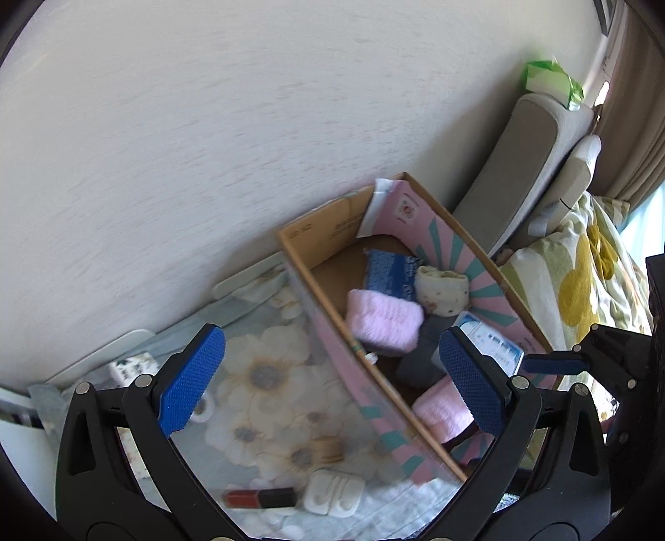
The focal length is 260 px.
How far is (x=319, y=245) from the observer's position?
303 millimetres

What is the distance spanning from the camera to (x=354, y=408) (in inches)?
10.01

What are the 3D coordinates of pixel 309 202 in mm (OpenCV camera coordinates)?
(-25, -61, 273)

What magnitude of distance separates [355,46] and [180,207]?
7.39 inches

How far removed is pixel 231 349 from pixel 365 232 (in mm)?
226

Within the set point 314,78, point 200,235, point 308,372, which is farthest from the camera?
point 308,372

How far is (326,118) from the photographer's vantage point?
0.197 meters

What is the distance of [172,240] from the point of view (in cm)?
19.5

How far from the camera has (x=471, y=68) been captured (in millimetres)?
227

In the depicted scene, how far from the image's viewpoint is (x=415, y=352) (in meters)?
0.247

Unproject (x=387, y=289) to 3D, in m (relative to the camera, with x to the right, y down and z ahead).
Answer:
(0.066, 0.037, 0.297)

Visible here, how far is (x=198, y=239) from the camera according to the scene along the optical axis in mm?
214

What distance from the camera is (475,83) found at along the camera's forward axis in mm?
258

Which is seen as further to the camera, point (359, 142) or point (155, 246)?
point (359, 142)

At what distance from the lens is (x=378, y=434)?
0.238 m

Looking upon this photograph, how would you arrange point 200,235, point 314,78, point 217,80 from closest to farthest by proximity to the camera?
point 217,80 → point 314,78 → point 200,235

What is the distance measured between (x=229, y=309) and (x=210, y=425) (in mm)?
147

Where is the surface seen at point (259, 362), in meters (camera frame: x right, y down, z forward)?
(-0.086, 0.122, 0.276)

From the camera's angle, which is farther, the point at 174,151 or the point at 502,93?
the point at 502,93

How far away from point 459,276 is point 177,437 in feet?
1.271

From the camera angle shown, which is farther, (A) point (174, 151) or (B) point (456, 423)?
(B) point (456, 423)

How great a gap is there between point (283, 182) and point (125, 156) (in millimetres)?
143

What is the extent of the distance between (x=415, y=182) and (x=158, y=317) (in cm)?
34.3
